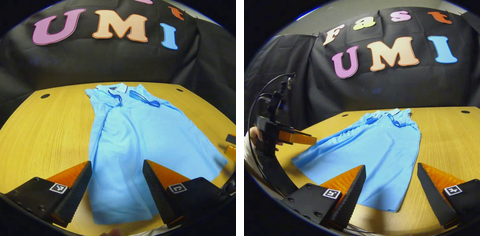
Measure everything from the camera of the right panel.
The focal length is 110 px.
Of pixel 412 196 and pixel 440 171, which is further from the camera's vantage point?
pixel 412 196

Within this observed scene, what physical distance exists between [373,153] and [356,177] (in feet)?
0.57

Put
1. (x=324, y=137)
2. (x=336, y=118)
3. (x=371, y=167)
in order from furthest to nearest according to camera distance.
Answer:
1. (x=336, y=118)
2. (x=324, y=137)
3. (x=371, y=167)

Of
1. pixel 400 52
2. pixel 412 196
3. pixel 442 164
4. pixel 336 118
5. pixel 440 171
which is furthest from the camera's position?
pixel 336 118

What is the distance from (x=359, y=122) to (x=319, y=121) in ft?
2.41

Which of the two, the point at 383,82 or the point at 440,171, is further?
the point at 383,82

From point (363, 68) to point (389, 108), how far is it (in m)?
0.41

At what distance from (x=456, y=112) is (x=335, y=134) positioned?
61.4cm

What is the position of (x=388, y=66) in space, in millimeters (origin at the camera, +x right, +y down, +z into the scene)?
(168, -424, 660)

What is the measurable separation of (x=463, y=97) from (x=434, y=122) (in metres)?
0.43

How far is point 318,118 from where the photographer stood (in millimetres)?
1122

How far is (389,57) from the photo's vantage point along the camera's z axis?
631 mm

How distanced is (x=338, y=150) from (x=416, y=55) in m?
0.78

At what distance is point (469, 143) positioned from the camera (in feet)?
0.51

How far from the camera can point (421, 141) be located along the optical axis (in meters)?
0.26

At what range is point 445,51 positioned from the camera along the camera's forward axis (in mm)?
402

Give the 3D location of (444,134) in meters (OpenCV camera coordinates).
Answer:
(0.252, 0.058, 0.247)

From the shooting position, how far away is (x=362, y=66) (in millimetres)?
735

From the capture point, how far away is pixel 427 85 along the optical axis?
568mm

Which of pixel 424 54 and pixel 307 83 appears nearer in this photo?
pixel 424 54

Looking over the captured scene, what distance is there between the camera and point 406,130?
0.36m

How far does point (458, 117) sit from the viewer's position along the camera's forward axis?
0.33 meters

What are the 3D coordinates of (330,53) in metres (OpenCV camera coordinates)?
(-0.376, -0.711, 0.825)
